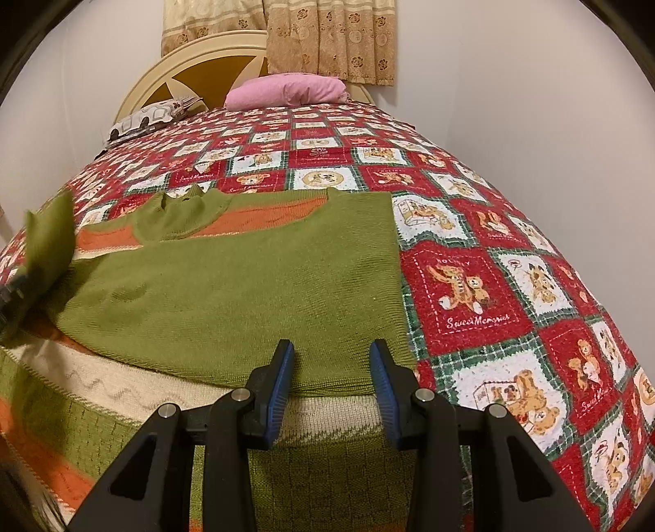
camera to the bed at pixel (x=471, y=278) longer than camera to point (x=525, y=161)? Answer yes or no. No.
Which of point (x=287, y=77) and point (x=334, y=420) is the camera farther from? point (x=287, y=77)
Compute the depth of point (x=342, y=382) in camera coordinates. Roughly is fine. Estimated at 11cm.
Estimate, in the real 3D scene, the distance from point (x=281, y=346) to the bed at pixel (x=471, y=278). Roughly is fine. They're about 15cm apart.
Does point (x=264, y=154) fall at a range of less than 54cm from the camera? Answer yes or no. Yes.
